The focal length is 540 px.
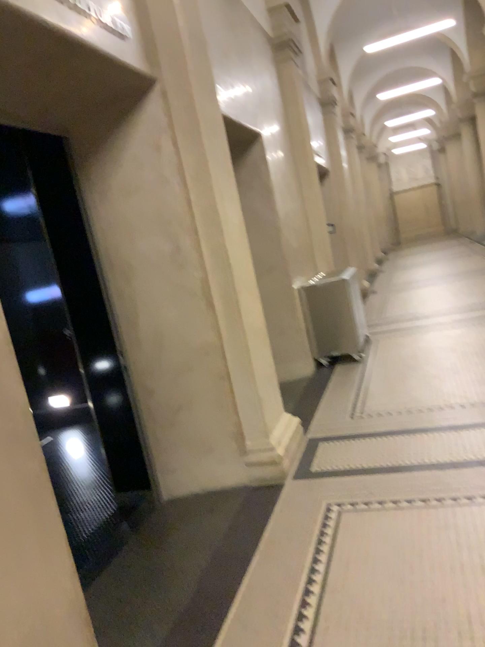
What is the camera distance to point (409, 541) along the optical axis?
2.67 meters

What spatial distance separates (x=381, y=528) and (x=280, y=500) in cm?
73

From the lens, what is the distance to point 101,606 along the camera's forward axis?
2660 mm

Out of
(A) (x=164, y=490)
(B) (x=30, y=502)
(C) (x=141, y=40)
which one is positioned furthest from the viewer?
(A) (x=164, y=490)

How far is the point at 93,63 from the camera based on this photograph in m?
2.77

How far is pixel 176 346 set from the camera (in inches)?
142

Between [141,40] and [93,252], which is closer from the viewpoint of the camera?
[141,40]

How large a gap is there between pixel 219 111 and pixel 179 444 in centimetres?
281

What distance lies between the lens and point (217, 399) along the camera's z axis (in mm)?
3658

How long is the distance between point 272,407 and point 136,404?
97 cm

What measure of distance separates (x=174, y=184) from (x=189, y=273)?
579mm

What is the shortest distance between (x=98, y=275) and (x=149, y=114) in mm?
1087

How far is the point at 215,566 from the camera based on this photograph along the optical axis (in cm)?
281

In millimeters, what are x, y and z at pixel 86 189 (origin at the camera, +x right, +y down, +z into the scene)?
(-1005, -820, 3463)

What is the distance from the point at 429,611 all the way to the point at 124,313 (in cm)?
242

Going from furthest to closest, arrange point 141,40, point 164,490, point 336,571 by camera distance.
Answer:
point 164,490 > point 141,40 > point 336,571

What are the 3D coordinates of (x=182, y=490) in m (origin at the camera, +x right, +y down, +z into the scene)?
(-0.42, 1.22, 3.75)

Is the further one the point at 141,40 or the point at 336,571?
the point at 141,40

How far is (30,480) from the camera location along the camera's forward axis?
5.82 ft

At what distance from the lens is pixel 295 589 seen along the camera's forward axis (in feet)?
8.20

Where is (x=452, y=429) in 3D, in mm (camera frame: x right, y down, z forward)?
(1535, 824, 3898)

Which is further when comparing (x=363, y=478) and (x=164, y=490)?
(x=164, y=490)

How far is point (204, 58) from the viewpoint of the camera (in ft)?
12.3
